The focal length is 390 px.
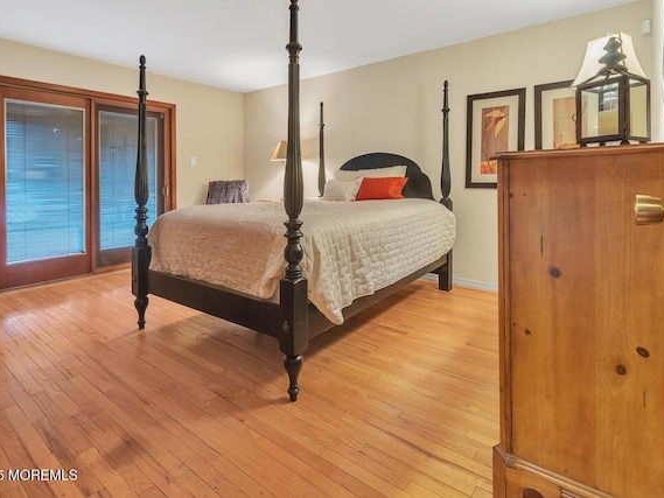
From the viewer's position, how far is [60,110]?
389 cm

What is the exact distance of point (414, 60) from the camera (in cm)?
393

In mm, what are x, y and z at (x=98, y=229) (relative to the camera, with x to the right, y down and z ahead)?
(-2559, -218, 4274)

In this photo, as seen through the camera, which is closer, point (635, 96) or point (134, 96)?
point (635, 96)

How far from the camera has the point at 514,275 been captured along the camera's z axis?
1104 mm

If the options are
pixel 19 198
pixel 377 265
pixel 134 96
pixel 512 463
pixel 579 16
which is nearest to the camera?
pixel 512 463

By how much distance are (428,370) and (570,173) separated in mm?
1408

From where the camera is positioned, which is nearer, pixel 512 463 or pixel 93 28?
pixel 512 463

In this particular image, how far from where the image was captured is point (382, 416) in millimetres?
1697

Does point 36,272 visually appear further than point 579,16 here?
Yes

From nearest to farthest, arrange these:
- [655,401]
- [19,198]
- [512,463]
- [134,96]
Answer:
[655,401] → [512,463] → [19,198] → [134,96]

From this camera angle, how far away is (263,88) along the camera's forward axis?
530cm

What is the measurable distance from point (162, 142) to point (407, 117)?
2.95m

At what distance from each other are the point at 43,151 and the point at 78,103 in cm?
60

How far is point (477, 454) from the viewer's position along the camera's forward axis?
1.45 m

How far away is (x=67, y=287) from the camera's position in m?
3.81

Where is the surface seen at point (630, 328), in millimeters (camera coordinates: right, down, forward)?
(719, 191, 936)

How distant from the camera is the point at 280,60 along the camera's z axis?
4.11 metres

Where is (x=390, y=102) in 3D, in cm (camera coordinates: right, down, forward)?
(62, -156, 413)

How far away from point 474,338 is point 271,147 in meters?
3.87

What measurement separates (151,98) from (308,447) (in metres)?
4.45

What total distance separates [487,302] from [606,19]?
2.37 metres

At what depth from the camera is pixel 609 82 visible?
124 centimetres
